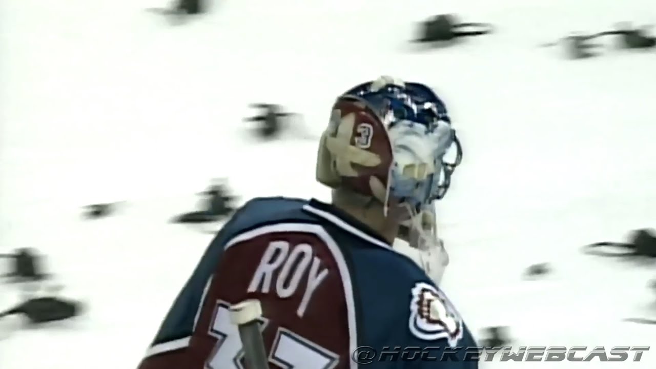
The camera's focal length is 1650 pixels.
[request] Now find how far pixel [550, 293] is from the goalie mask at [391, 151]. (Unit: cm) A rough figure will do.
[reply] 159 cm
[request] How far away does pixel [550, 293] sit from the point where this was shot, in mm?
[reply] 4485 mm
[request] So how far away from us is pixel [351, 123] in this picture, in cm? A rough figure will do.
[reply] 306 cm
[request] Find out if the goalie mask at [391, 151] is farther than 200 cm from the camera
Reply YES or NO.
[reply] YES
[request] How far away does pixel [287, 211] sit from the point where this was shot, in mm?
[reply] 3129 mm
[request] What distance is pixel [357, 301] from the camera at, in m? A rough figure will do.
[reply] 2.95 m
